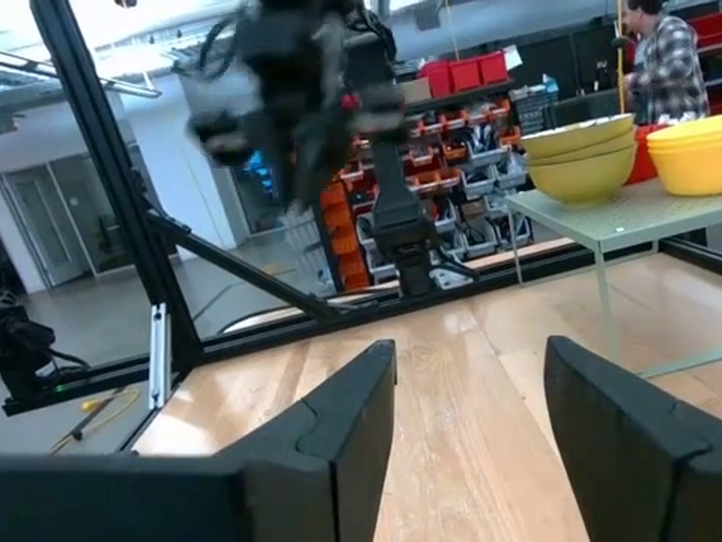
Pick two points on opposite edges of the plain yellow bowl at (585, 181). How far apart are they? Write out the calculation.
Physical size ≈ 9.3 cm
Edges: (538, 190), (631, 171)
Size in the image = √((631 - 538)² + (190 - 171)²) = 95 px
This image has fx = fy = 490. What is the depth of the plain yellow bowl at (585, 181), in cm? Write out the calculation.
Distance = focal length × physical size / size in the image = 490 × 9.3 / 95 = 48.0 cm
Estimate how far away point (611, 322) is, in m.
0.431
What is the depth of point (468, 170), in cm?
229.0
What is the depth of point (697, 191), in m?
0.431
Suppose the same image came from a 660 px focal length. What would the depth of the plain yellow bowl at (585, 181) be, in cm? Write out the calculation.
Distance = focal length × physical size / size in the image = 660 × 9.3 / 95 = 64.6 cm
